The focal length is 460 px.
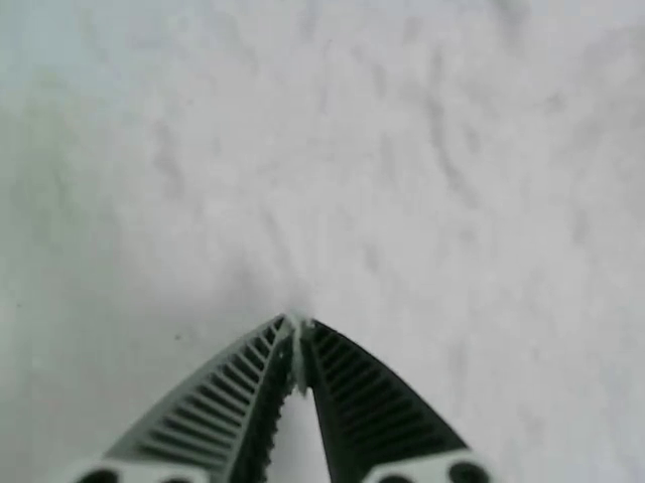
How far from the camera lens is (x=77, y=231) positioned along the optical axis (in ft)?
0.475

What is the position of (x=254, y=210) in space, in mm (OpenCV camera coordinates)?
(-18, -8, 143)

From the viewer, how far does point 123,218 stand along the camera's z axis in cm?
14.5

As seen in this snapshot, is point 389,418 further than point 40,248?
No

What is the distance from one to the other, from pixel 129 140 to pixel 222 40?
0.043m

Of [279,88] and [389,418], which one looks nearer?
[389,418]

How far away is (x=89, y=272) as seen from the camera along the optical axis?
144 mm

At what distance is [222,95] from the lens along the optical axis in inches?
5.71

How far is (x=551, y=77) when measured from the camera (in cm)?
13.7

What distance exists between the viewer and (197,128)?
0.476ft

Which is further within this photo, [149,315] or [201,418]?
[149,315]

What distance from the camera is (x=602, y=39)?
0.136 meters

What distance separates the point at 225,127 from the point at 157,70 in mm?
29

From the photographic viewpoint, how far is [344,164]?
14.1 centimetres

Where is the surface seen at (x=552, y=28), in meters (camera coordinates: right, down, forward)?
(0.072, -0.062, 0.138)

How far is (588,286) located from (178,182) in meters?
0.127

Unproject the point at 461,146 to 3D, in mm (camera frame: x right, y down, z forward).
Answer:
(45, -27, 139)

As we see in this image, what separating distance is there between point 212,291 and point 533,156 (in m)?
0.105

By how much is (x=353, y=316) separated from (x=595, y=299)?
7.0 centimetres

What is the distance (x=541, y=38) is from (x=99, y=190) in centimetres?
14.4

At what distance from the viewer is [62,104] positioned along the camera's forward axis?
0.148m
